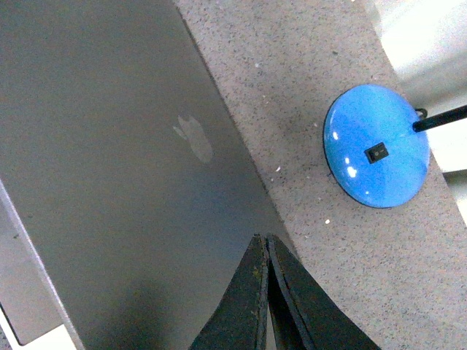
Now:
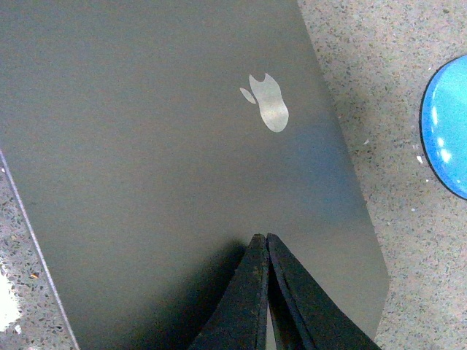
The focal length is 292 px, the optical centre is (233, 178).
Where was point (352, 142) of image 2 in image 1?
[265, 171]
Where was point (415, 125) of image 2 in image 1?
[320, 150]
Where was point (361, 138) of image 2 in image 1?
[273, 167]
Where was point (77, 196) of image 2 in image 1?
out of view
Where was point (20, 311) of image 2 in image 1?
out of view
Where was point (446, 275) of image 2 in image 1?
[363, 275]
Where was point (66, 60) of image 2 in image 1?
out of view
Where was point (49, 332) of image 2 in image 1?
out of view
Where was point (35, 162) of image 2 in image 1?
out of view
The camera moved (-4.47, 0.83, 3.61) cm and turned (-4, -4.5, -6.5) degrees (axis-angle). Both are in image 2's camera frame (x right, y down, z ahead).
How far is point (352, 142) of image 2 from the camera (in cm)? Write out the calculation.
Match in image 1: (265, 171)
Lens distortion: small
With the camera's turn undone = (265, 171) rotated by (4, 4.5, 6.5) degrees = (290, 155)
Disparity in x = 290 - 352 = -62 px
Pixels from centre = 290 - 233 = 57 px
Depth = (focal length × move right - pixels from centre × move ahead) / disparity = (292 × (-4.47) - 57 × 3.61) / (-62) = (-1305.24 - 205.77) / (-62) = -1511.01 / (-62) = 24.4 cm
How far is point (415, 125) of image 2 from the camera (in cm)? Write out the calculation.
Match in image 1: (320, 150)
Lens distortion: small
With the camera's turn undone = (320, 150) rotated by (4, 4.5, 6.5) degrees = (350, 140)
Disparity in x = 350 - 415 = -65 px
Pixels from centre = 350 - 233 = 117 px
Depth = (focal length × move right - pixels from centre × move ahead) / disparity = (292 × (-4.47) - 117 × 3.61) / (-65) = (-1305.24 - 422.37) / (-65) = -1727.61 / (-65) = 26.6 cm
